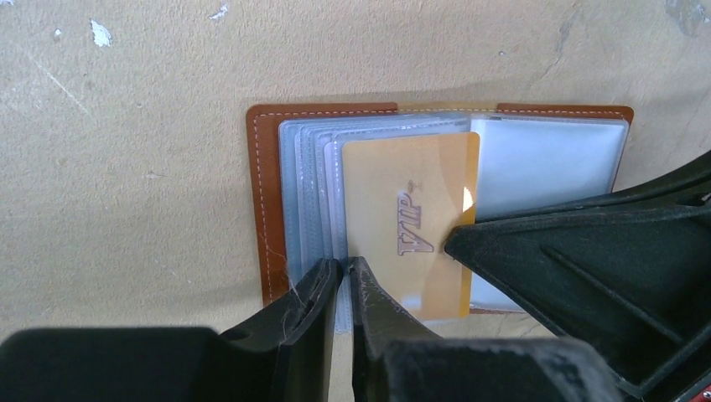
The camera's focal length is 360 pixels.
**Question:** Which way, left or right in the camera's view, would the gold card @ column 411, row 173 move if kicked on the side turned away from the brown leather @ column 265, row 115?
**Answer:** Left.

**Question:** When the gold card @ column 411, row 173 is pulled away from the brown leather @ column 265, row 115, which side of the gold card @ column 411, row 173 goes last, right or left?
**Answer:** Left.

